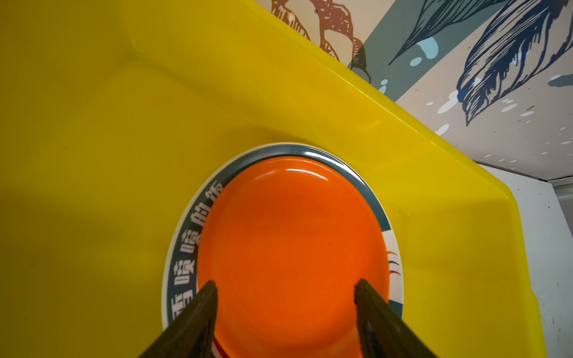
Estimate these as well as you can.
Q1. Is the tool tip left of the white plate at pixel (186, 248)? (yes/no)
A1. No

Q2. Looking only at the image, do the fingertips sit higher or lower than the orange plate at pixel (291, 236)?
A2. The fingertips are lower in the image.

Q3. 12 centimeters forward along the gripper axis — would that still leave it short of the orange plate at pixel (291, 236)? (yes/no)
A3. No

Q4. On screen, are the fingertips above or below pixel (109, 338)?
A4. The fingertips appear above pixel (109, 338) in the image.

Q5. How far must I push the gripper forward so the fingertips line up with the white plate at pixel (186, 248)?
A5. Roughly 4 centimeters ahead of the tips.

